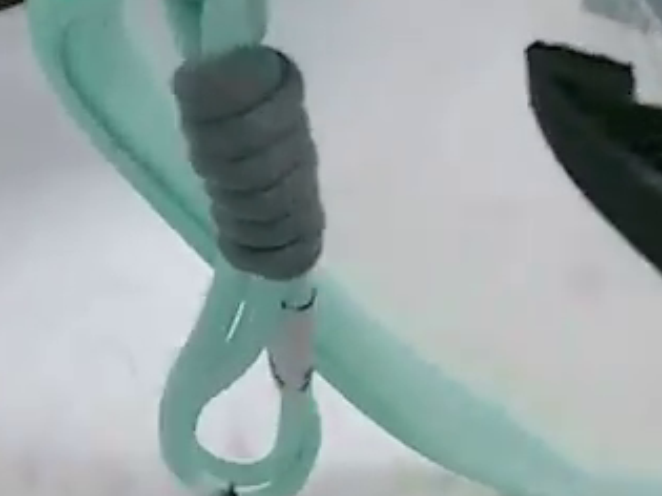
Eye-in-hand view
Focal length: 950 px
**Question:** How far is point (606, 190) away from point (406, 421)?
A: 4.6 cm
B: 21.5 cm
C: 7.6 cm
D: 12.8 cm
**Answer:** D: 12.8 cm

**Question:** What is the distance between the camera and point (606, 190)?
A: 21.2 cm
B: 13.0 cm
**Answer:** B: 13.0 cm

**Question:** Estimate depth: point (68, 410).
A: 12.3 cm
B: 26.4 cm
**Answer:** B: 26.4 cm

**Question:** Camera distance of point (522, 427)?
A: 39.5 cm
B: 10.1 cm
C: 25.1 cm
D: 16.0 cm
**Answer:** C: 25.1 cm

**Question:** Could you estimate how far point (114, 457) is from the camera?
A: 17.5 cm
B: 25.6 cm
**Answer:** B: 25.6 cm

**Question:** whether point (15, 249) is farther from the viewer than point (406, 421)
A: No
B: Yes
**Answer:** B: Yes

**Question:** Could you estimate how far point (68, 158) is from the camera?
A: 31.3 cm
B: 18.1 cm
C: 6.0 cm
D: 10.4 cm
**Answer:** A: 31.3 cm

